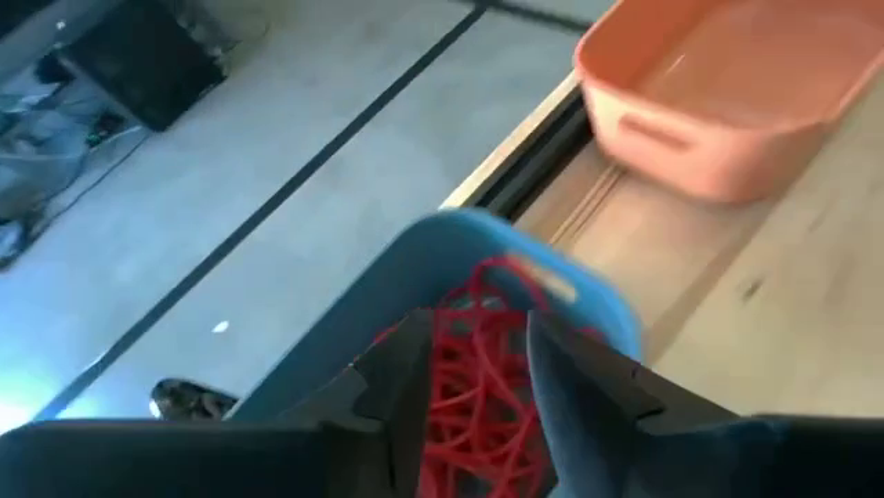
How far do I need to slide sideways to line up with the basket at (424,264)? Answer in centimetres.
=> left by 1.9 centimetres
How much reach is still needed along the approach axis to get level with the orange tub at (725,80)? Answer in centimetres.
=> about 15.8 centimetres
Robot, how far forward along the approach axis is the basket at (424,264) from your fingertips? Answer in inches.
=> about 3.2 inches
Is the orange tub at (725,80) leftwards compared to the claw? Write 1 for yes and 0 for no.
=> 0
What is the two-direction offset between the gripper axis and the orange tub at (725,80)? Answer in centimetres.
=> right by 13.9 centimetres, then up by 6.1 centimetres
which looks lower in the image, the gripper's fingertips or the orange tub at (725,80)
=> the gripper's fingertips
